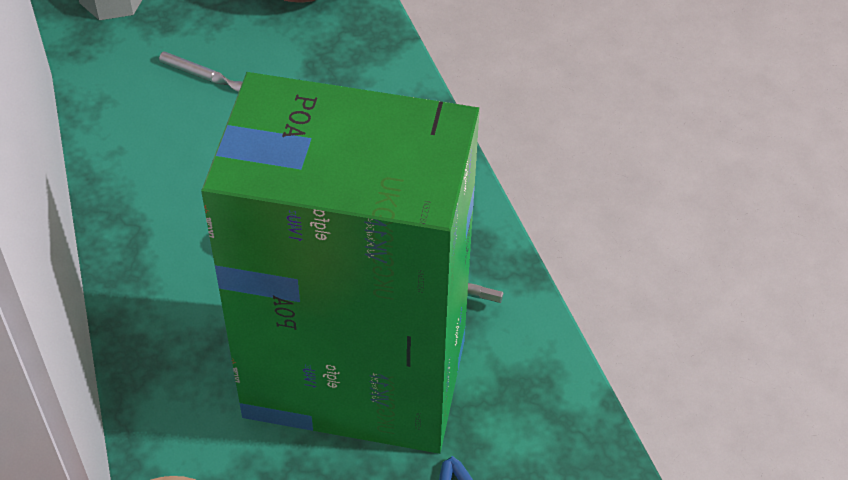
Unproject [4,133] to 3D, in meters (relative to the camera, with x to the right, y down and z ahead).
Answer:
(-0.139, -0.035, 0.459)

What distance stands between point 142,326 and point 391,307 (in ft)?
0.553

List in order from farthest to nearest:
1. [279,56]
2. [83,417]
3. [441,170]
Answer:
1. [279,56]
2. [83,417]
3. [441,170]

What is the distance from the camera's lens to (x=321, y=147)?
1.627ft

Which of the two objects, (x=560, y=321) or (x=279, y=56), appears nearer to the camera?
(x=560, y=321)

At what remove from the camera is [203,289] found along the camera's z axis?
65.1cm

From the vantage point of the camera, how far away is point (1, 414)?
45.0 centimetres

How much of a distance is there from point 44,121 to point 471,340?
218mm

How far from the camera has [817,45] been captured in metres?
2.066

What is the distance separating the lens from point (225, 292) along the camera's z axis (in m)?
0.532

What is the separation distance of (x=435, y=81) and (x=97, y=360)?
0.233 m

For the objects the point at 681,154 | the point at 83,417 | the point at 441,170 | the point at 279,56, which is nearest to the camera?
the point at 441,170

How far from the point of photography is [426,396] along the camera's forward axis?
0.564 metres

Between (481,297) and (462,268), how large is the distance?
0.088m

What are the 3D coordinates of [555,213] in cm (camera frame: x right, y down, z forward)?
(17.7, -3.6, 186.6)

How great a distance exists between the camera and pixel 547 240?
183.8 centimetres

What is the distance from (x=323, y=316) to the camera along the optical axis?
20.95 inches

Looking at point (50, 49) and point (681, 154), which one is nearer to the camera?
point (50, 49)

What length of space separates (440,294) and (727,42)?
65.13 inches

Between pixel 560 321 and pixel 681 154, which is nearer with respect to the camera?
pixel 560 321

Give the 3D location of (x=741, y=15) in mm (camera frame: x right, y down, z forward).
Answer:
(480, -340, 2103)

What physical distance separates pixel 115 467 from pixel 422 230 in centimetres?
20.3

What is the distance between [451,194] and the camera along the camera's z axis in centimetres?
48.4
